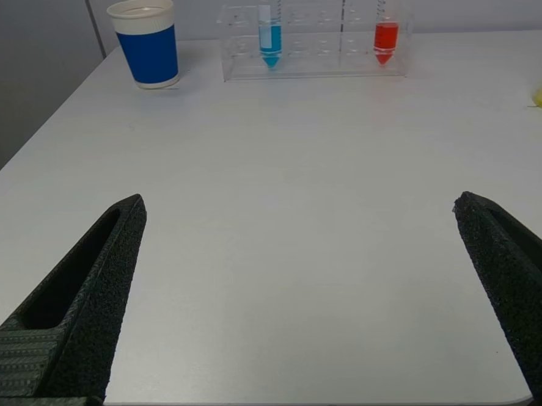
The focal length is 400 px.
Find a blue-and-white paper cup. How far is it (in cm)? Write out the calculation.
Position in the image: (143, 47)
Opposite edges: (122, 46), (175, 41)
Size in pixels = sqrt((175 - 122)^2 + (46 - 41)^2) = 53 px
Actual size ≈ 6.4 cm
Distance = focal length * actual size / size in pixels = 400 * 6.4 / 53 = 48.3 cm
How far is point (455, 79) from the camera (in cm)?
49.8
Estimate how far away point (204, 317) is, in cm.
25.3
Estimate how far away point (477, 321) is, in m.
0.241
